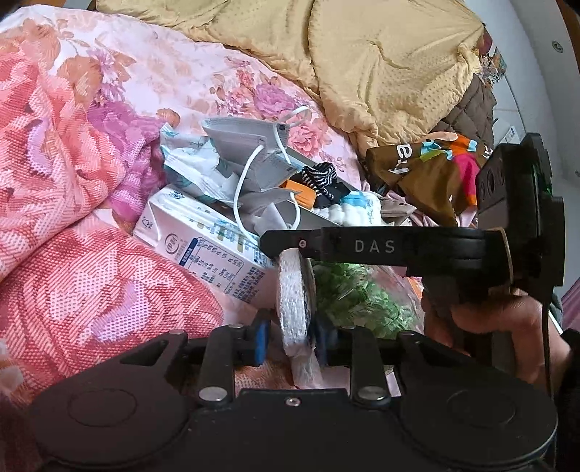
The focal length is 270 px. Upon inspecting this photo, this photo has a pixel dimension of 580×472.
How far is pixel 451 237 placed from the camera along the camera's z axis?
0.358 ft

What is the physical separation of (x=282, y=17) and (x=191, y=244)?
0.868 metres

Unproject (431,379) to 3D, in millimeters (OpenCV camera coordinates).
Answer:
(38, 35, 62)

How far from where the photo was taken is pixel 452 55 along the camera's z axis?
0.743 metres

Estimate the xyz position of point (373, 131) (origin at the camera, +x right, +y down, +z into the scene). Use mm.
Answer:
(235, -351, 724)

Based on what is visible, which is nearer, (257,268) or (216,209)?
(257,268)

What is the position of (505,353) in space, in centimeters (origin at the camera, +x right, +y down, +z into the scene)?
(13.9, 6.7, 12.8)

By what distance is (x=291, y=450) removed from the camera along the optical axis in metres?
0.043

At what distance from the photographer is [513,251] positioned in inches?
4.54

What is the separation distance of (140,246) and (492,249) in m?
0.189

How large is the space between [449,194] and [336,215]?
0.489m

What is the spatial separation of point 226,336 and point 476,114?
1123 millimetres

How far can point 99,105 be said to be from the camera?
147 millimetres

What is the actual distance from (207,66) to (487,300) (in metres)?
0.619

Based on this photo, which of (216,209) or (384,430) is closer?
(384,430)

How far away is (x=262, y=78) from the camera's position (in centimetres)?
59.1

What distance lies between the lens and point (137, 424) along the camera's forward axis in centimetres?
4.3

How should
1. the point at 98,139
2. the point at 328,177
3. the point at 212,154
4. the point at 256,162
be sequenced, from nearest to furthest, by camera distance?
the point at 98,139
the point at 212,154
the point at 256,162
the point at 328,177

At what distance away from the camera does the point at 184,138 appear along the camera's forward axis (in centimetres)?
21.2

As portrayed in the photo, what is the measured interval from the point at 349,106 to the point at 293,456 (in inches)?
30.85

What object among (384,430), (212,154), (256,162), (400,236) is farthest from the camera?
(256,162)

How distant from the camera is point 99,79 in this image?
14.3 cm

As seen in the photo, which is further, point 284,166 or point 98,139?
point 284,166
